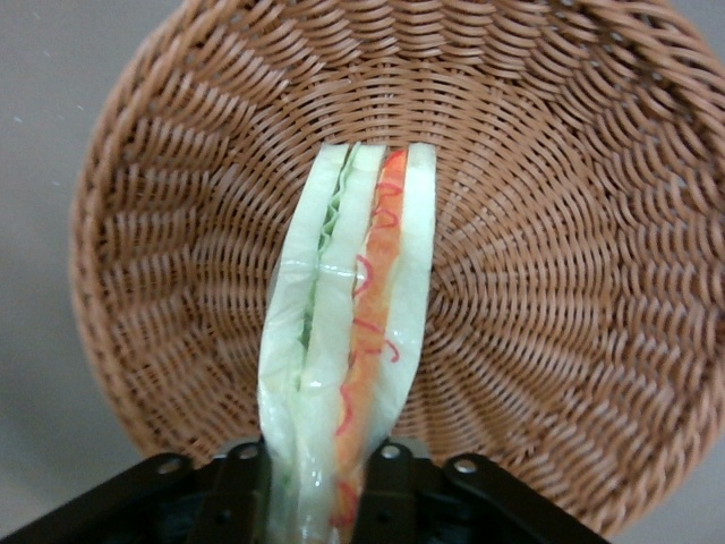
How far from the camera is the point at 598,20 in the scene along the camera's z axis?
0.156 meters

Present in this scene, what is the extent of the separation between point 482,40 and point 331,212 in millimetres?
101

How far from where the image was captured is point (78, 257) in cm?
19.1

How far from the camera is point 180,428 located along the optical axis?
8.73 inches

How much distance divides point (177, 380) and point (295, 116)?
14.6 cm

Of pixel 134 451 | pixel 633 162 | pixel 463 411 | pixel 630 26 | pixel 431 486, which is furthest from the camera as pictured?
pixel 134 451

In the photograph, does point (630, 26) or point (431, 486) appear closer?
point (431, 486)

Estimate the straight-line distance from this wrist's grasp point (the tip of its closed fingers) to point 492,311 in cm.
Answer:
10.4

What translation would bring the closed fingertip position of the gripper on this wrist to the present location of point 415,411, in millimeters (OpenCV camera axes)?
(40, 22, 80)

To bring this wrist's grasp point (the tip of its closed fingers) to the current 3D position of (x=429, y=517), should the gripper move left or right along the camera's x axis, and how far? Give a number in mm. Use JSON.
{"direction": "right", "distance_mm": 28}

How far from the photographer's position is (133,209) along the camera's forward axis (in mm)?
198

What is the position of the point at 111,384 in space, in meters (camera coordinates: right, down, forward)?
(-0.120, 0.050, 0.206)

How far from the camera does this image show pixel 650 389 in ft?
0.661

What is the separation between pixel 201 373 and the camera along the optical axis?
237 mm

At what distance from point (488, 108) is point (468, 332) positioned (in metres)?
0.110

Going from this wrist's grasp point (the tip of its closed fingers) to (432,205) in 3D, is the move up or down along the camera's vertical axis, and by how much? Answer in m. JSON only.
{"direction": "up", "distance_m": 0.080}

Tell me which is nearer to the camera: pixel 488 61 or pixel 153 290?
pixel 488 61

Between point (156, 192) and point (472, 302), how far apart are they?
161 mm

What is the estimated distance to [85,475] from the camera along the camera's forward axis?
28.4 centimetres

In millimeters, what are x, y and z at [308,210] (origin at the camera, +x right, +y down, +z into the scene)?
(-21, -25, 165)

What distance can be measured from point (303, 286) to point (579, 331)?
150 mm

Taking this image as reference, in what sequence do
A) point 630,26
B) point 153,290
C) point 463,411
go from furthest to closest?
point 463,411
point 153,290
point 630,26

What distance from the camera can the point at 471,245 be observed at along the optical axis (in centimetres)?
21.8

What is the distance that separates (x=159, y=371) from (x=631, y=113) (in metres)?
0.243

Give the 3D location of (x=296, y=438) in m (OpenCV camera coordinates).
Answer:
(-0.020, 0.045, 0.124)

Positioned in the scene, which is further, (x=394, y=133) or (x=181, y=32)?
(x=394, y=133)

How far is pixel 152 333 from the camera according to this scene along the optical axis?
218 mm
